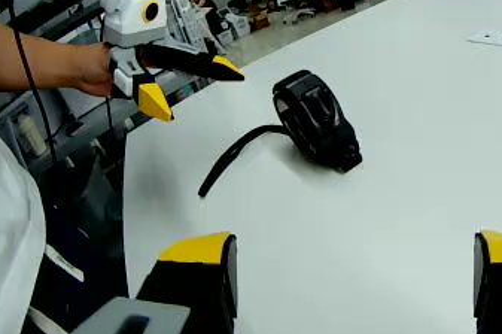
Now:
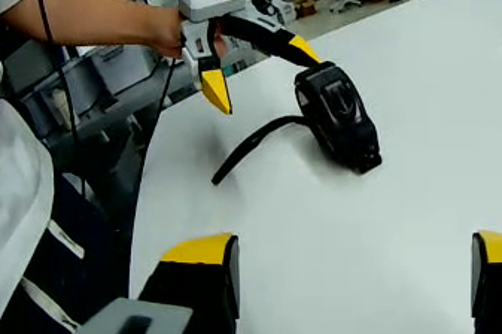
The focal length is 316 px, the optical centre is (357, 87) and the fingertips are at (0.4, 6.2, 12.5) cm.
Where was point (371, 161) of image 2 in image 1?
[353, 161]
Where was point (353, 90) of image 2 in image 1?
[331, 94]
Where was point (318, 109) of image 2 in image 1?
[299, 115]
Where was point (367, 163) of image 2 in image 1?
[349, 162]
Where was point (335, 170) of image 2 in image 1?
[319, 172]
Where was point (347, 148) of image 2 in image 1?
[330, 150]
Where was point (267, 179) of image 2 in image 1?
[253, 186]
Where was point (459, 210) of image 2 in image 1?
[446, 210]
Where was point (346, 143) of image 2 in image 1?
[328, 145]
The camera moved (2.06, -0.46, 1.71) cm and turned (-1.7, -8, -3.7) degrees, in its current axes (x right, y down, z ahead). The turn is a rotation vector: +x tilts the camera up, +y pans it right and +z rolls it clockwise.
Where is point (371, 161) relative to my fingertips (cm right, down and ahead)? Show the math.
In image 1: (353, 161)
Lens distortion: small
Corrected for the turn = (353, 161) rotated by (1.7, 8, 3.7) degrees = (393, 153)
Parallax in x = 393 - 371 = 22 px
Pixels from centre = 393 - 357 = 36 px
Depth = (focal length * move right - pixels from centre * move ahead) / parallax = (316 * 2.06 - 36 * 1.71) / 22 = (650.96 - 61.56) / 22 = 589.4 / 22 = 26.8 cm
Right of the camera = (x - centre x) * depth / focal length = (371 - 357) * 26.8 / 316 = 1.2 cm
Down from the camera = (y - centre y) * depth / focal length = (161 - 87) * 26.8 / 316 = 6.3 cm
From the fingertips = (right, down, depth) - fingertips = (1.2, 6.3, 26.8) - (0.4, 6.2, 12.5) = (0.8, 0.1, 14.3) cm
Between the fingers? no
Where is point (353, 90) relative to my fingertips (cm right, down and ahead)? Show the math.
In image 1: (331, 94)
Lens distortion: small
Corrected for the turn = (331, 94) rotated by (1.7, 8, 3.7) degrees = (375, 84)
Parallax in x = 375 - 353 = 22 px
Pixels from centre = 375 - 357 = 18 px
Depth = (focal length * move right - pixels from centre * move ahead) / parallax = (316 * 2.06 - 18 * 1.71) / 22 = (650.96 - 30.78) / 22 = 620.18 / 22 = 28.2 cm
Right of the camera = (x - centre x) * depth / focal length = (353 - 357) * 28.2 / 316 = -0.4 cm
Down from the camera = (y - centre y) * depth / focal length = (90 - 87) * 28.2 / 316 = 0.3 cm
From the fingertips = (right, down, depth) - fingertips = (-0.4, 0.3, 28.2) - (0.4, 6.2, 12.5) = (-0.8, -5.9, 15.7) cm
Between the fingers? no
